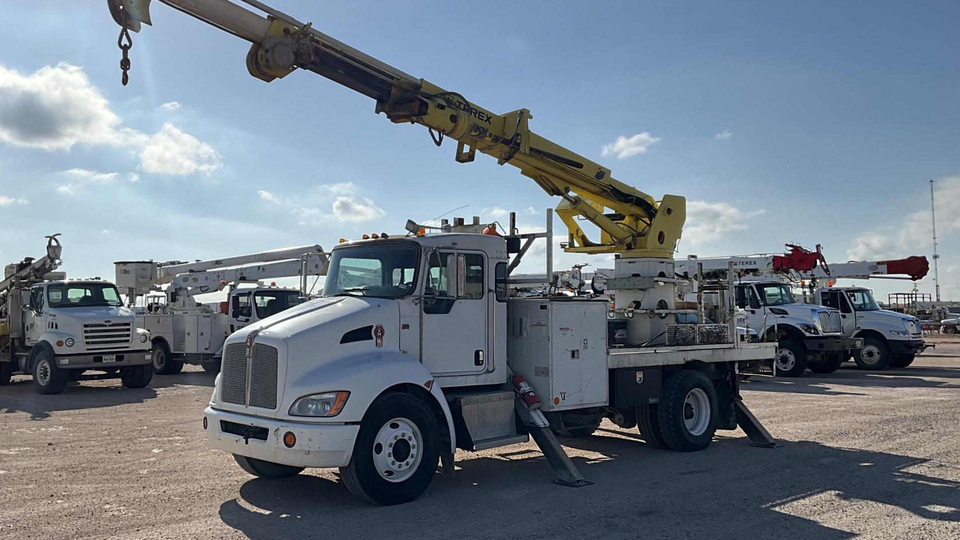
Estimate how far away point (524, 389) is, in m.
9.164
